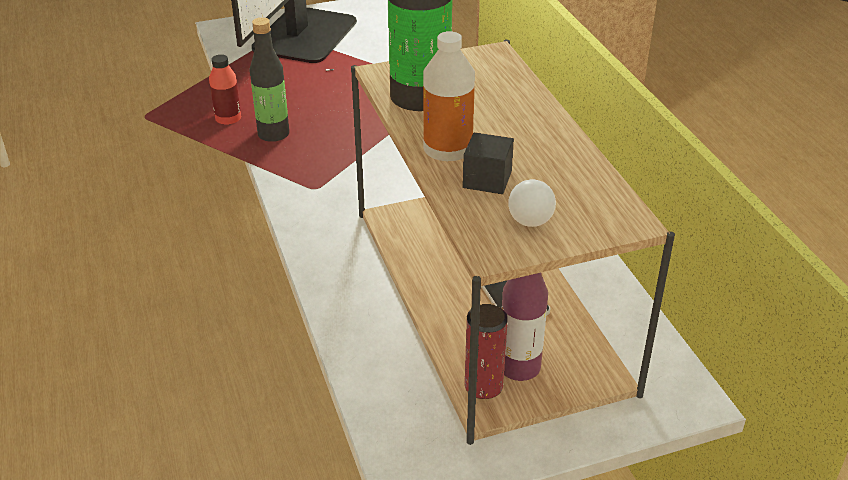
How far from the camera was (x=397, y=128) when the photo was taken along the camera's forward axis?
4.571ft

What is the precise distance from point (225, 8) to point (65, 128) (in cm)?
95.1

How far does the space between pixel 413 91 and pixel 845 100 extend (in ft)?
8.166

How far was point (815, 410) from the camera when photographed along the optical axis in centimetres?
151.0

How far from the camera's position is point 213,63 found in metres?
1.863

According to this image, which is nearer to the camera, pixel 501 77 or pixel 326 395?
pixel 501 77

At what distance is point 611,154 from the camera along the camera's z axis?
1976 mm

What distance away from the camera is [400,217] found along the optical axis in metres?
1.682

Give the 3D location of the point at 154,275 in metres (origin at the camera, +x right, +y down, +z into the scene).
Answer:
(-0.729, 0.096, 2.727)

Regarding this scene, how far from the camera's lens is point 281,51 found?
2.133m

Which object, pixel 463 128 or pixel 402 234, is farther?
pixel 402 234

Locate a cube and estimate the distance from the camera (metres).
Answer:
[488, 163], 1.249 metres

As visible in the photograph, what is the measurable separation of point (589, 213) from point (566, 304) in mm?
302

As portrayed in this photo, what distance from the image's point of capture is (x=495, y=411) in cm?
135.1

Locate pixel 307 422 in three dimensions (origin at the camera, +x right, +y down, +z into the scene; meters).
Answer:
(-0.269, 0.421, 2.324)

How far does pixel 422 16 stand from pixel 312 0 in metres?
2.803

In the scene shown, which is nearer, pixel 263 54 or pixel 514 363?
pixel 514 363

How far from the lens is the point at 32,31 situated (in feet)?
12.550
